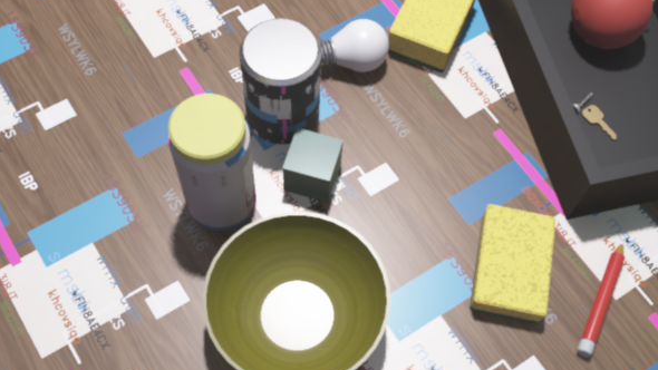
camera depth of the block @ (312, 165) (millimeters): 755
the marker @ (601, 302) vs the sponge @ (432, 18) nearer: marker
the key @ (597, 118) depth (from camera) (millimeters): 835
measured distance the key @ (597, 118) to the block @ (312, 165) (millimeters): 305
pixel (587, 84) depth estimate (millimeters): 859
